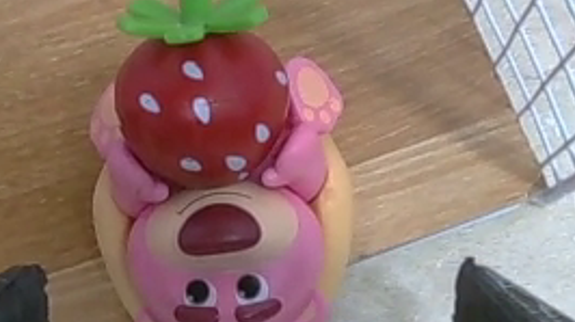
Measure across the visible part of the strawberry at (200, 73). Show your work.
True size ≈ 2.7 cm
Opposite edges: (116, 99), (273, 52)
Apparent size = √((273 − 116)² + (99 − 52)²) = 164 px
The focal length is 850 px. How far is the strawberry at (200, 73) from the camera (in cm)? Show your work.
Depth = focal length × true size ÷ apparent size = 850 × 2.7 ÷ 164 = 14.0 cm
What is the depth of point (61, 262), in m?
0.189
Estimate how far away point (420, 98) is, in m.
0.194
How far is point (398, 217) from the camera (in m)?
0.189
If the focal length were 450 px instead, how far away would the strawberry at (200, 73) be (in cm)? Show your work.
Depth = focal length × true size ÷ apparent size = 450 × 2.7 ÷ 164 = 7.4 cm
